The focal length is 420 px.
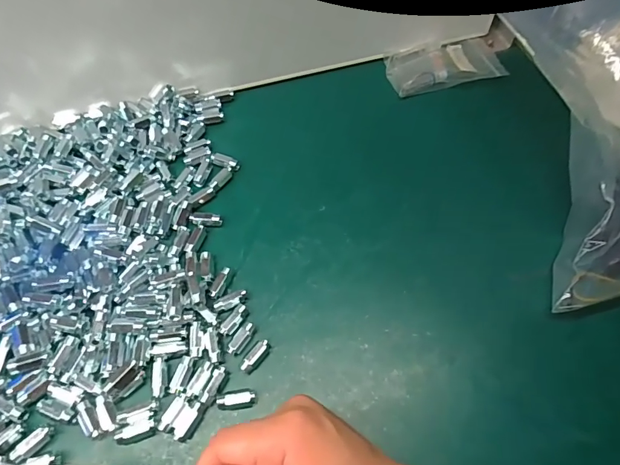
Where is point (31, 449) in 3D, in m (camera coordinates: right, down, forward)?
(-0.191, 0.149, 0.286)

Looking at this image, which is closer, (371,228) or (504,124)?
(371,228)

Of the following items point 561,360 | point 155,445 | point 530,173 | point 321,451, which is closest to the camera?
point 321,451

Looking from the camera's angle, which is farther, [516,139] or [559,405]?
[516,139]

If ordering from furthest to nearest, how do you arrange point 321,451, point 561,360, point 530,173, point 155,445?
point 530,173 > point 561,360 > point 155,445 > point 321,451

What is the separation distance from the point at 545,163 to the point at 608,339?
157 mm

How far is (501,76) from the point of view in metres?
0.446

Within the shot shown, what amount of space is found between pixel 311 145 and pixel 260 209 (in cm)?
9.0

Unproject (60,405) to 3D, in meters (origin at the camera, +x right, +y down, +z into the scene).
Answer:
(-0.178, 0.124, 0.298)

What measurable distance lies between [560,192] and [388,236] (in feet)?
0.503

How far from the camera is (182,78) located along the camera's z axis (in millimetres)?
433

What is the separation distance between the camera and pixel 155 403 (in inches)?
11.80

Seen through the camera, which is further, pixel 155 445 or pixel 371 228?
pixel 371 228

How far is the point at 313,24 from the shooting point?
55.0 cm

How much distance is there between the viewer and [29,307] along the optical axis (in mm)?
335

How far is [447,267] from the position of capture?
355 mm

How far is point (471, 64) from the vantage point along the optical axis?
0.462 metres

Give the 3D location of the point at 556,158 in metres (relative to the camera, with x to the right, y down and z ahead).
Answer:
(0.225, -0.067, 0.381)

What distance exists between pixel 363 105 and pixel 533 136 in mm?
170

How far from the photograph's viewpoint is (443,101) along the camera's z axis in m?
0.444

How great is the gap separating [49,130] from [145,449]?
0.331 metres

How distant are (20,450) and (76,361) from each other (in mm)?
64

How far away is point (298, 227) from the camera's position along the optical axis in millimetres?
378
